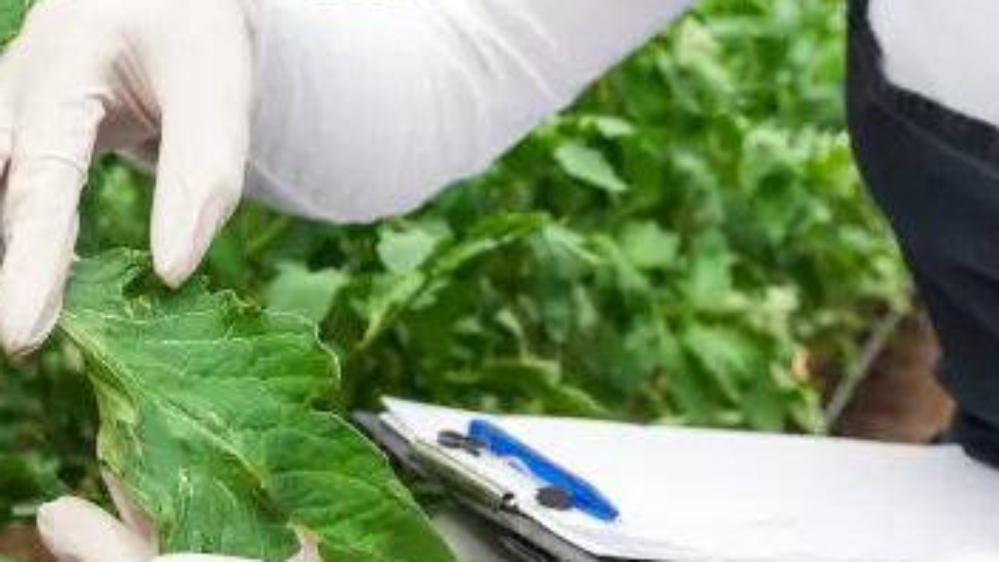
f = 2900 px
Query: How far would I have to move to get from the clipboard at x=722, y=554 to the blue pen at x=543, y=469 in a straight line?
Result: 8.2 cm
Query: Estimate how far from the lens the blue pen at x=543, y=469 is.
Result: 104.3 cm
